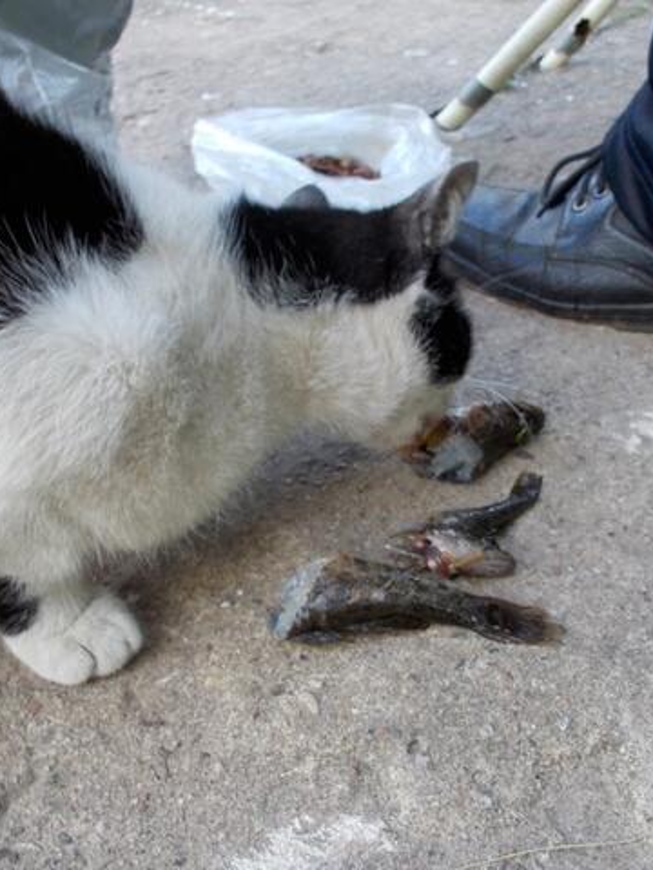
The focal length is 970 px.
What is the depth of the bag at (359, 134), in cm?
70.0
